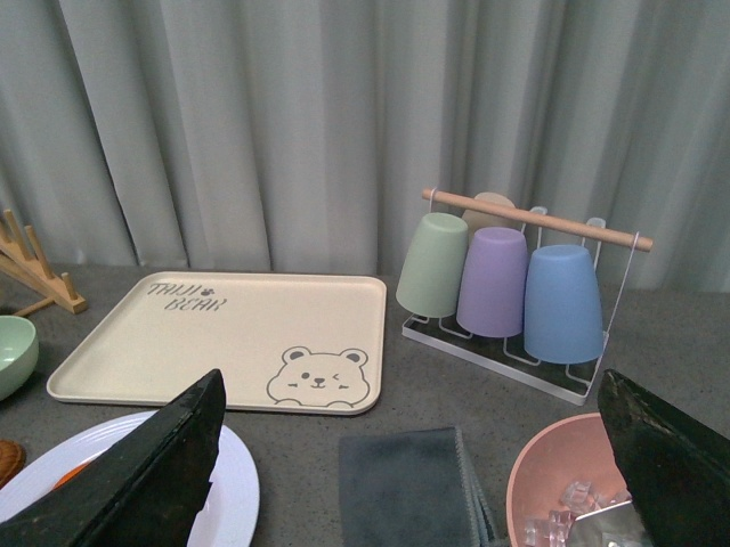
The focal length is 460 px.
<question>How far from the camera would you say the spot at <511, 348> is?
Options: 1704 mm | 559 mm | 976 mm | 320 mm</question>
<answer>559 mm</answer>
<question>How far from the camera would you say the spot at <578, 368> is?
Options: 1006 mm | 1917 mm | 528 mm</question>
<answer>528 mm</answer>
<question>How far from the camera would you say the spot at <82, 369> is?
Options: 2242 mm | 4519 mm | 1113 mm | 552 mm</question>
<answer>552 mm</answer>
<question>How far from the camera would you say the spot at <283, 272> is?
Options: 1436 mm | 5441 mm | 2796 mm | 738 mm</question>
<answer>738 mm</answer>
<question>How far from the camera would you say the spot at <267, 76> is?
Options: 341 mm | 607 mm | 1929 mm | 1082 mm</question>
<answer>607 mm</answer>
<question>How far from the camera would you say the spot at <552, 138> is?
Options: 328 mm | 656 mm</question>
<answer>656 mm</answer>
